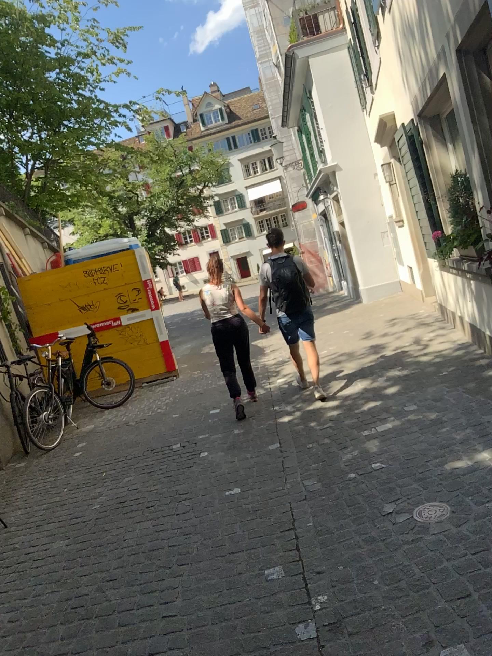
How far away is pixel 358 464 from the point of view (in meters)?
3.58

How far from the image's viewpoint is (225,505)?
11.6 ft

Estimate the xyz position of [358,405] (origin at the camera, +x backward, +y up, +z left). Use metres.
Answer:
(-4.82, -0.69, -0.98)

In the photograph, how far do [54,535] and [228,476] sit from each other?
48.5 inches

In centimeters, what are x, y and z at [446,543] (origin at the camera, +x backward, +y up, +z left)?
(-247, -97, -89)

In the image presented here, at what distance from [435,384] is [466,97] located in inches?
89.3

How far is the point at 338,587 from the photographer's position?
2.39 metres

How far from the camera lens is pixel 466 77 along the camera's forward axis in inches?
150

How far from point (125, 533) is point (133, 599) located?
784 millimetres

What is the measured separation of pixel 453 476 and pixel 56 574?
7.49ft

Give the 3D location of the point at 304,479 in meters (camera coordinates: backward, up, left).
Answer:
(-3.60, -1.00, -0.38)

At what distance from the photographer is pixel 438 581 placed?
7.33 ft

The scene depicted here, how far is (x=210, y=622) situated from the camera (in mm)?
2367

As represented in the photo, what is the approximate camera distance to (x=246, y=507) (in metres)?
3.41

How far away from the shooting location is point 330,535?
9.21 feet

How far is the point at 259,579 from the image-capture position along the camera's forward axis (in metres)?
2.60
